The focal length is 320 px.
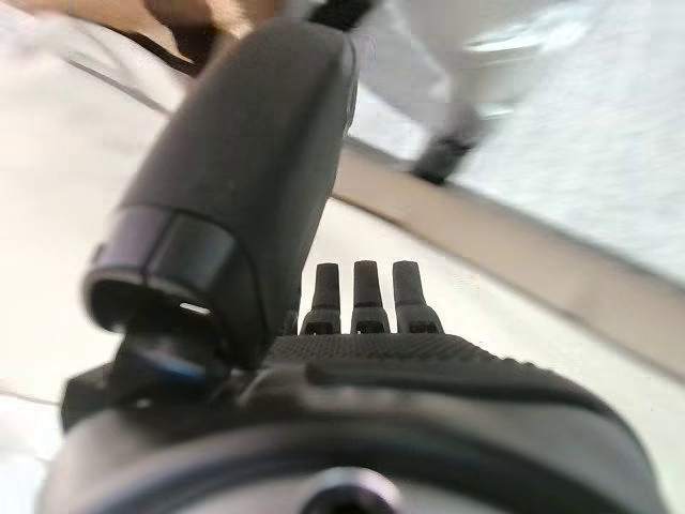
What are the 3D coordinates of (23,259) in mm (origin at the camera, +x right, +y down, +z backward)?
(-349, 6, -384)

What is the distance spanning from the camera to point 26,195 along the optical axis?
397mm

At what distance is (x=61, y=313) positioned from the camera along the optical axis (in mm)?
368

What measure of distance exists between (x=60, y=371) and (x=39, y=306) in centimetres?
7.9

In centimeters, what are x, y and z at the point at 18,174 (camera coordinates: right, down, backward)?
(-37.5, -10.2, -40.5)

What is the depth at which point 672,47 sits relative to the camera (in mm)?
530

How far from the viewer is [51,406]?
367 mm

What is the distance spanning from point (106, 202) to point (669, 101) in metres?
0.90

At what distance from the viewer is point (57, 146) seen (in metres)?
0.42

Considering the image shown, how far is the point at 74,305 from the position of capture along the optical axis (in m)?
0.36

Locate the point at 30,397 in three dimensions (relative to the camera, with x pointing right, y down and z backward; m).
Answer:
(-0.329, 0.165, -0.369)

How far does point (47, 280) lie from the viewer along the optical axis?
37.5cm

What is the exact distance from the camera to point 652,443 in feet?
0.94

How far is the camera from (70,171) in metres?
0.41
